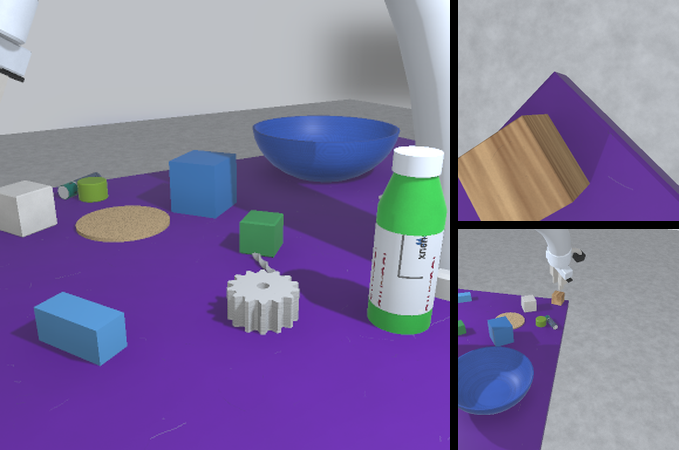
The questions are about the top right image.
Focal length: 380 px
> What's the depth to the spot at (x=563, y=36)?
a: 89.8 centimetres b: 54.9 centimetres
a: 89.8 centimetres
> Could you check which is nearer to the camera, the block @ (x=520, y=176) or the spot at (x=643, y=65)?
a: the block @ (x=520, y=176) b: the spot at (x=643, y=65)
a: the block @ (x=520, y=176)
> checking depth order, the spot at (x=663, y=216) or the spot at (x=508, y=157) nearer the camera?
a: the spot at (x=663, y=216) b: the spot at (x=508, y=157)
b: the spot at (x=508, y=157)
> Tell me the distance from the camera to the spot at (x=566, y=190).
a: 8.5 centimetres b: 14.7 centimetres c: 4.9 centimetres d: 2.9 centimetres
b: 14.7 centimetres
> I need the actual distance from the spot at (x=563, y=36) to the block @ (x=520, y=176), not the on-screen one.
a: 138.0 centimetres b: 77.4 centimetres
b: 77.4 centimetres
